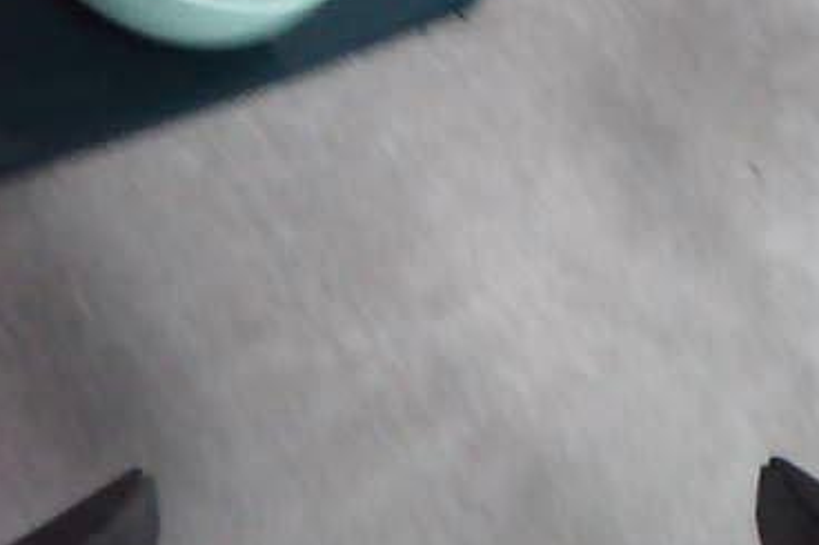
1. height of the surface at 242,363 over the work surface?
Its height is 0 mm.
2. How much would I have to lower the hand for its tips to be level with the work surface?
The tips are 197 mm up.
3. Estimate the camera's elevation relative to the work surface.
It's 304 mm up.
